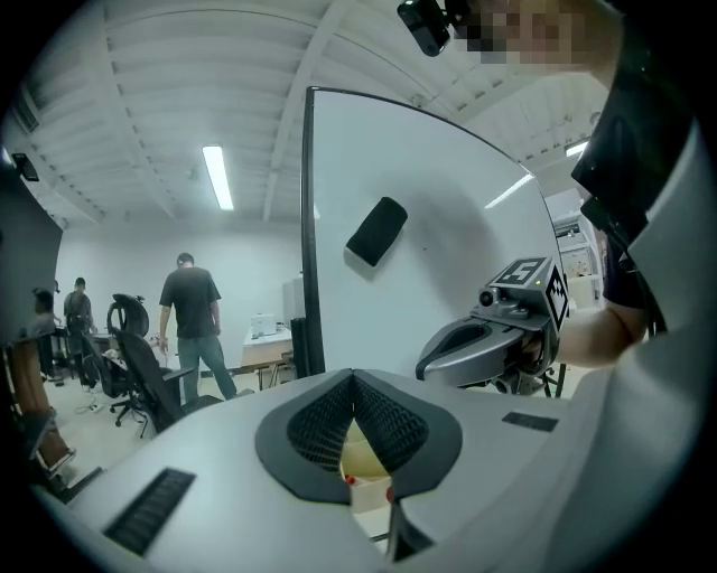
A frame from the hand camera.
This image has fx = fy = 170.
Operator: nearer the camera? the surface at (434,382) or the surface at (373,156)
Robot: surface at (434,382)
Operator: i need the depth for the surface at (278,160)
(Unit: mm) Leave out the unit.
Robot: 1576
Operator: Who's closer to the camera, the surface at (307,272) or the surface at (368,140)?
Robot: surface at (307,272)
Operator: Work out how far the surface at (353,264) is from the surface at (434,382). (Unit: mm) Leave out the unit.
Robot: 187
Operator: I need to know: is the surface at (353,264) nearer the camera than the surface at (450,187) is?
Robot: Yes.
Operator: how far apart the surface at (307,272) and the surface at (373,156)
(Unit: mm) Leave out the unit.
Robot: 269
